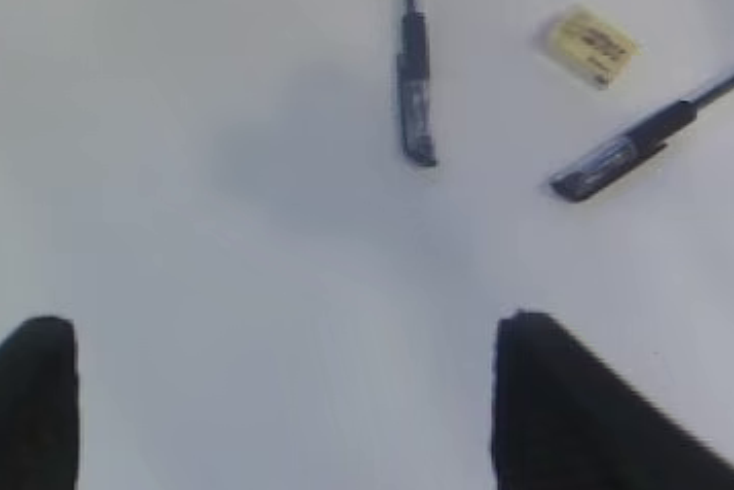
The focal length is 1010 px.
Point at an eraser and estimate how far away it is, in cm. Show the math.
Location: (595, 50)
Opposite edges: (553, 23), (624, 69)
Size in pixels = sqrt((624 - 553)^2 + (69 - 23)^2) = 85 px
Real size: about 3.4 cm
Distance = focal length * real size / size in pixels = 1010 * 3.4 / 85 = 40.4 cm
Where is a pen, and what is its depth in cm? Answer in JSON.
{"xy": [619, 155], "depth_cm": 40.2}
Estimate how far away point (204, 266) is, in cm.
38.3
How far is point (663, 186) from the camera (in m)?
0.405
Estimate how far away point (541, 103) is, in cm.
41.8
